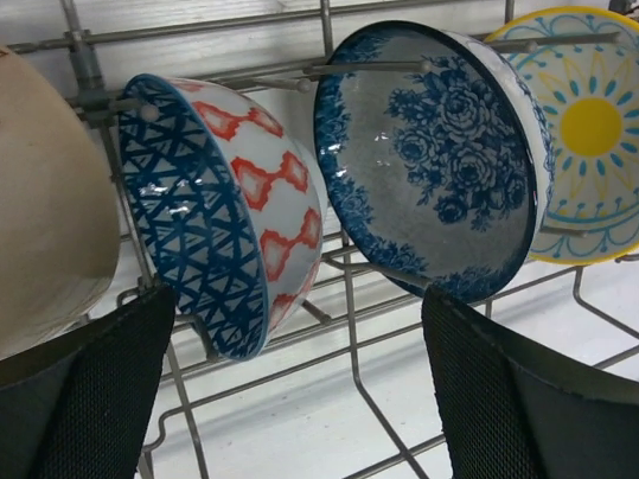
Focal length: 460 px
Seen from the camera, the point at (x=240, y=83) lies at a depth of 22 cm.
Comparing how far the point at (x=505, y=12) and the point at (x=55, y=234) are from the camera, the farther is the point at (x=505, y=12).
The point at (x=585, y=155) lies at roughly 24 cm from the camera.
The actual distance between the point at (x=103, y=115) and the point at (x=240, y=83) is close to 6 cm.
